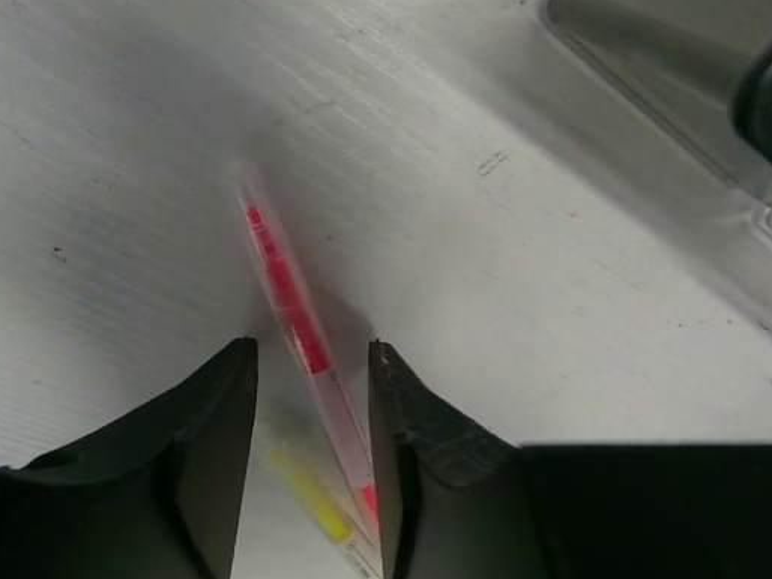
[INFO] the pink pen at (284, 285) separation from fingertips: 2 centimetres
